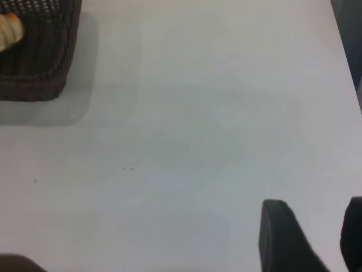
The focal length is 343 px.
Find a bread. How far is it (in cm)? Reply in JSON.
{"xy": [10, 31], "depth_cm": 45.1}
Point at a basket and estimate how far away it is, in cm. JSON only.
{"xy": [40, 63], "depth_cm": 48.5}
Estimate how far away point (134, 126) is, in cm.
46.5
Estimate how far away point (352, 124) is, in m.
0.485
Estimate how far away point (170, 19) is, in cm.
55.2
